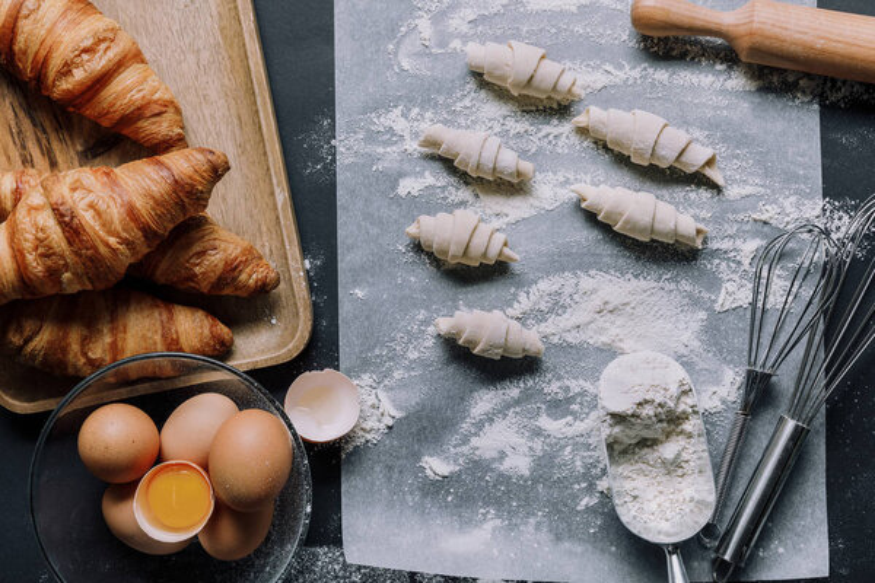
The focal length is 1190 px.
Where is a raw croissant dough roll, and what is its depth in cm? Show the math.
Position in the image: (649, 140)
Endpoints: (581, 114), (725, 182)
Span in the image = √((725 - 581)² + (182 - 114)²) = 159 px
True span ≈ 9.6 cm
Depth = focal length · true span / span in the image = 1190 · 9.6 / 159 = 71.8 cm
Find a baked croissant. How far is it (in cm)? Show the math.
Position in the image: (207, 261)
Endpoints: (146, 255), (279, 274)
Span in the image = √((279 - 146)² + (274 - 255)²) = 134 px
True span ≈ 7.7 cm
Depth = focal length · true span / span in the image = 1190 · 7.7 / 134 = 68.4 cm
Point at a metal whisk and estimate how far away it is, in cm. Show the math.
Position in the image: (775, 330)
Endpoints: (702, 542), (813, 225)
Span in the image = √((813 - 702)² + (542 - 225)²) = 336 px
True span ≈ 20.5 cm
Depth = focal length · true span / span in the image = 1190 · 20.5 / 336 = 72.6 cm
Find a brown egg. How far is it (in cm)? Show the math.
Position in the image: (250, 459)
Endpoints: (238, 509), (263, 411)
Span in the image = √((263 - 238)² + (509 - 411)²) = 101 px
True span ≈ 5.4 cm
Depth = focal length · true span / span in the image = 1190 · 5.4 / 101 = 63.6 cm
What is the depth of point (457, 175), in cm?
73.1
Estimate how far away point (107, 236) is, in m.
0.655
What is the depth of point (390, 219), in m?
0.730
